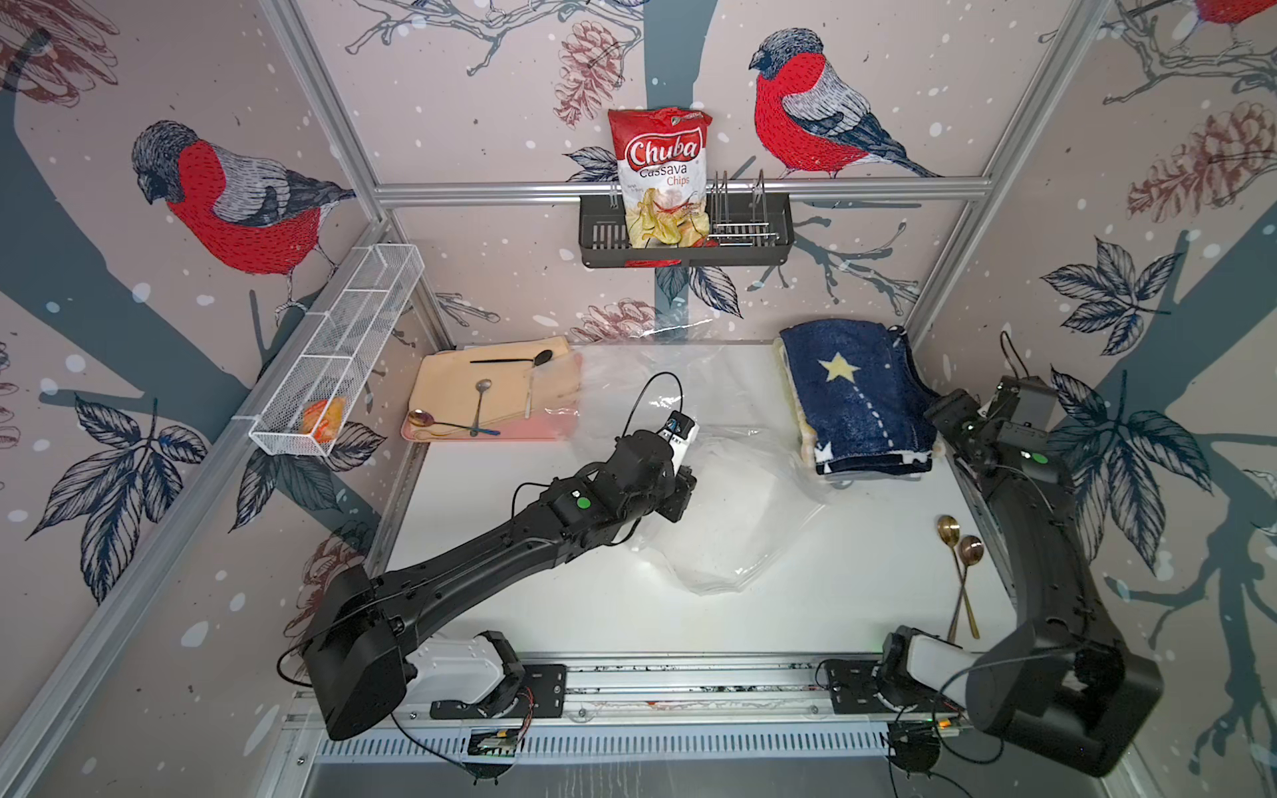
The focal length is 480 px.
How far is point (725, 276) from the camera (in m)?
1.17
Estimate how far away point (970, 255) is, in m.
1.04
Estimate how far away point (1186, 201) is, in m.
0.62
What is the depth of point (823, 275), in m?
1.17
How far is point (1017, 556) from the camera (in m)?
0.53
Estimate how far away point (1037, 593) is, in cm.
44.1
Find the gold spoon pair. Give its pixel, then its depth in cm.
(948, 528), 89.9 cm
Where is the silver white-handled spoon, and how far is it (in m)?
(533, 368), 1.166 m
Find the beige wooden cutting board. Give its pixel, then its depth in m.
(526, 376), 1.167 m
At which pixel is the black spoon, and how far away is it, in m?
(542, 357), 1.203 m
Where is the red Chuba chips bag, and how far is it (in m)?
(662, 167), 0.831 m
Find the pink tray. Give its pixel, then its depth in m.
(523, 388), 1.146 m
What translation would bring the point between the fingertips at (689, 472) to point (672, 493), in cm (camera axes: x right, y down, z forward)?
-3.1, 1.2, -9.6
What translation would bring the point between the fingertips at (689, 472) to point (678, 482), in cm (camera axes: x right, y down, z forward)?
-2.2, -0.5, -10.2
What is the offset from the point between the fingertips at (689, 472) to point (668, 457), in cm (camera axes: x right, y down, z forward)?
-4.0, -5.3, -19.4
